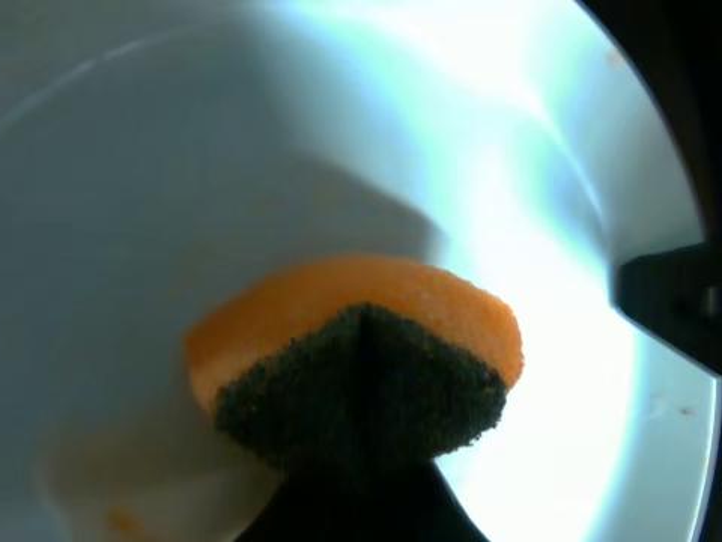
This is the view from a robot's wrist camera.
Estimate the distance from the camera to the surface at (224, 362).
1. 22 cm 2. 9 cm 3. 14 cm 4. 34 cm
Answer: 2.
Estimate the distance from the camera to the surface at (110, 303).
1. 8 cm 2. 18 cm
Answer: 1.
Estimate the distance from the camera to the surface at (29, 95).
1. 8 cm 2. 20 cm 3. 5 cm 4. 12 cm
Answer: 1.
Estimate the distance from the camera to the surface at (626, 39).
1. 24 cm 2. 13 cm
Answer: 2.
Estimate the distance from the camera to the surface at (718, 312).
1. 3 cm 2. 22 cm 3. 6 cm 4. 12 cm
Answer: 4.
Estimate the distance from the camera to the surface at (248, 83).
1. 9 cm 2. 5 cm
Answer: 1.
